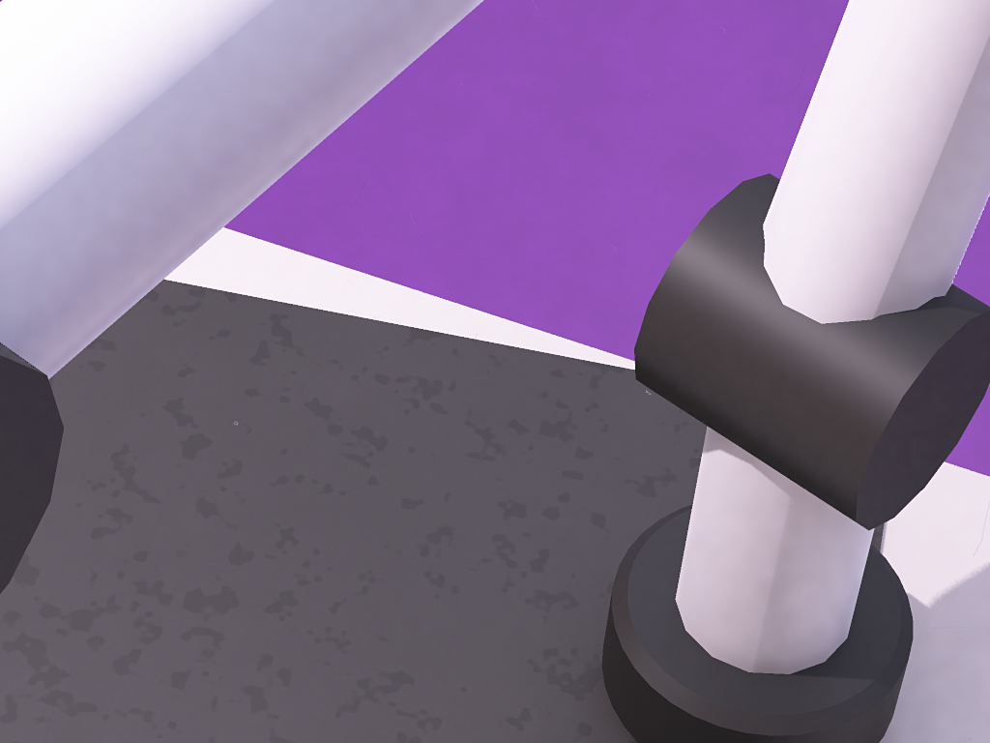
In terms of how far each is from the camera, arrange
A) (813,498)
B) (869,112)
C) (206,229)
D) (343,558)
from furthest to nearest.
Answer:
(343,558) → (813,498) → (869,112) → (206,229)

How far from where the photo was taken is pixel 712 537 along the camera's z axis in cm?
88.9

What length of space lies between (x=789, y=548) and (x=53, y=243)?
0.410 meters

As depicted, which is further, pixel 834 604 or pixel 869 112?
pixel 834 604

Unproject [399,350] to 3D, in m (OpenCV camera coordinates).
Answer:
(-0.029, -0.006, 1.032)

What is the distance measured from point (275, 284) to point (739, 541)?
226 millimetres

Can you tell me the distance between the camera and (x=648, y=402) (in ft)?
3.365

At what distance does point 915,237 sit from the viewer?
810 millimetres

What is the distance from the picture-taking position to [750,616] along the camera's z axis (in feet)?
2.948

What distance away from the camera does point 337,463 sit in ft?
3.280

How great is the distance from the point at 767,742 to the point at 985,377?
121 mm

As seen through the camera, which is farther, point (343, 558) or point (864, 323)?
point (343, 558)

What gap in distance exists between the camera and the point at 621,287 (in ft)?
7.021

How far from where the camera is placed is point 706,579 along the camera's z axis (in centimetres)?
90.1

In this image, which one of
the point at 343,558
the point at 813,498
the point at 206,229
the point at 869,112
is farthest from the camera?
the point at 343,558

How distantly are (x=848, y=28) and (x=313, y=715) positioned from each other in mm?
260

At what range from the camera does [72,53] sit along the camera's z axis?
0.504 meters

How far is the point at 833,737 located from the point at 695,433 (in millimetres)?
136

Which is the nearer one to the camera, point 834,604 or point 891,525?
point 834,604

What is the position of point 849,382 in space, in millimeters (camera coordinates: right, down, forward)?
(86, 3, 818)

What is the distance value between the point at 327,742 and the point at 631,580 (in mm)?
95

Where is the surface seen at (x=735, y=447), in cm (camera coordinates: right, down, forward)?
(6.1, 1.9, 86.0)

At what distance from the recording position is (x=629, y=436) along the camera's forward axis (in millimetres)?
1016
